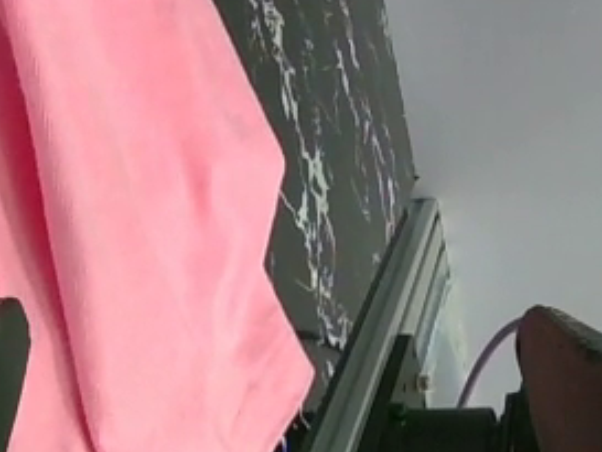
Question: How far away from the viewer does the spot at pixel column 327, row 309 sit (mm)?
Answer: I'd say 453 mm.

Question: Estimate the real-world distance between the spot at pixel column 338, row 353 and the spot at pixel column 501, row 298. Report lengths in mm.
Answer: Around 380 mm.

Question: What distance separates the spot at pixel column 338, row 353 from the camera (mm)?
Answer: It's roughly 461 mm from the lens.

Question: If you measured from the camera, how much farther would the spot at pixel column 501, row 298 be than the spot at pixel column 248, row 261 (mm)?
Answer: My estimate is 486 mm.

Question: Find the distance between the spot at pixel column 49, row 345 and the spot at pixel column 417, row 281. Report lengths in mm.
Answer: Approximately 483 mm.

